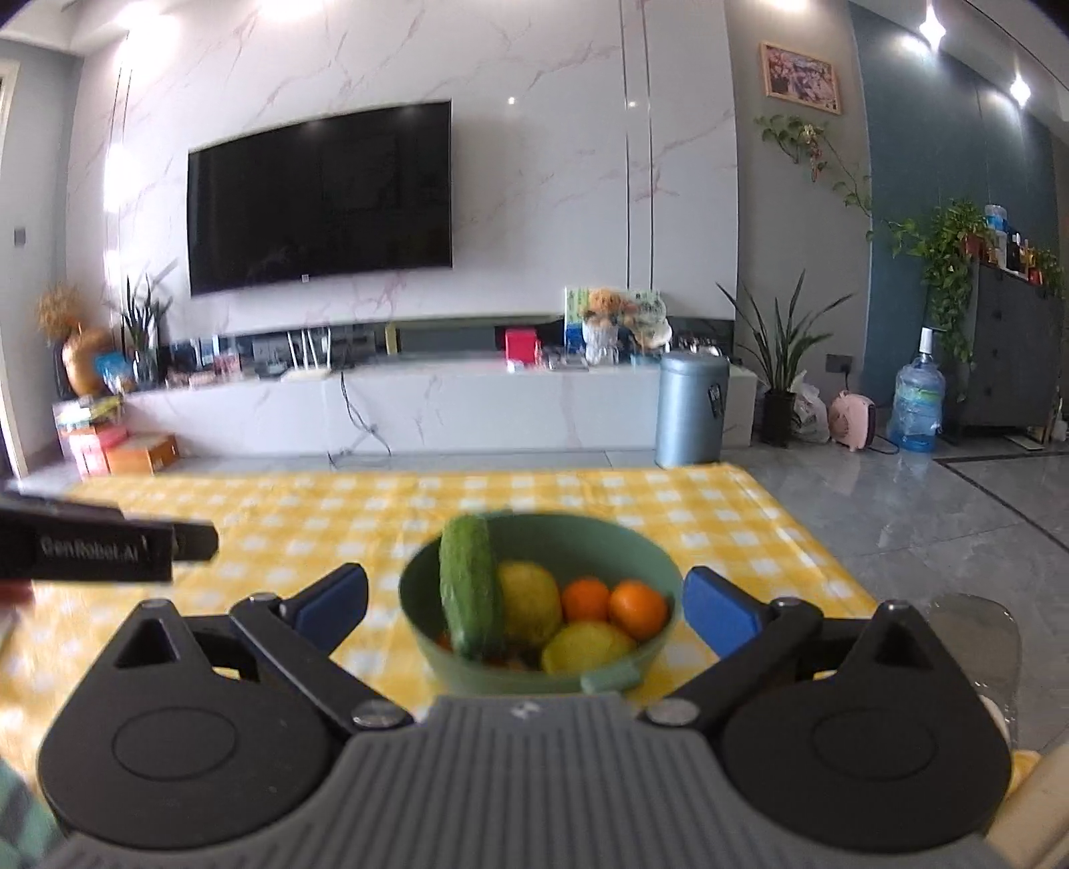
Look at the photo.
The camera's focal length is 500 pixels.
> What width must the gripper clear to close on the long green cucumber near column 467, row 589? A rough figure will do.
4 centimeters.
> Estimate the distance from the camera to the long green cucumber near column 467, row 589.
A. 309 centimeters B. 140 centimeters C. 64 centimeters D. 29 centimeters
D. 29 centimeters
